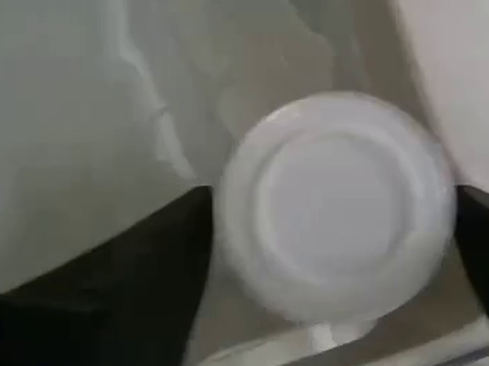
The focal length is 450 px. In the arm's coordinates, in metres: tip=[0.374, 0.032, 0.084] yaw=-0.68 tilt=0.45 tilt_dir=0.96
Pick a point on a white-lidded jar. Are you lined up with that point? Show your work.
White-lidded jar: pixel (332, 205)
Going straight down, the gripper lands at: (335, 204)
Error right in the image ~ -0.001 m
Error up in the image ~ 0.002 m
Image right, in the arm's axes = (cos(yaw), sin(yaw)) = (cos(-0.68), sin(-0.68)) = (0.778, -0.629)
Image up, in the arm's axes = (-sin(yaw), cos(yaw)) = (0.629, 0.778)
Move = error right * image right + error up * image up = -0.001 * (0.778, -0.629) + 0.002 * (0.629, 0.778) = (0.000, 0.002) m
Goal = tip + move = (0.374, 0.032) + (0.000, 0.002) = (0.374, 0.034) m
Distance to move = sqrt(0.000**2 + 0.002**2) = 0.002 m
Lined up (within 0.02 m)? 0.002 < 0.02, so yes
